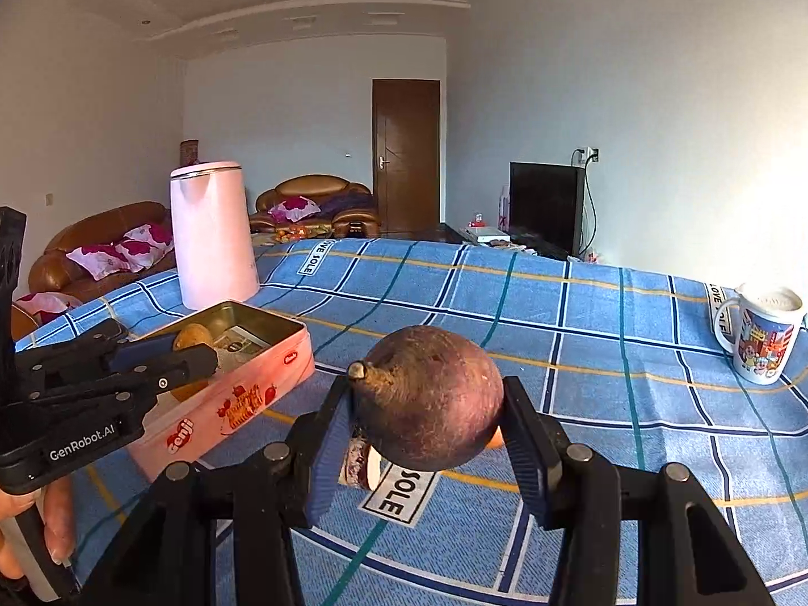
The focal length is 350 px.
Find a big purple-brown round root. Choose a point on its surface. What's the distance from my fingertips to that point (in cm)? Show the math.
Where the fingertips would meet: at (427, 390), depth ≈ 12.9 cm
Big purple-brown round root: at (428, 390), depth ≈ 9.2 cm
Forward = object depth − fingertip depth = 9.2 − 12.9 = -3.7 cm
Right of the fingertips ≈ 0.0 cm
Down from the fingertips ≈ -1.0 cm
Straight-line distance = √(forward² + right² + down²) = √((-3.7)² + 0.0² + (-1.0)²) = 3.8 cm
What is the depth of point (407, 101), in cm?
397.4
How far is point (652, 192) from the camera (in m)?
1.172
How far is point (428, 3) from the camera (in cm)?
273.5
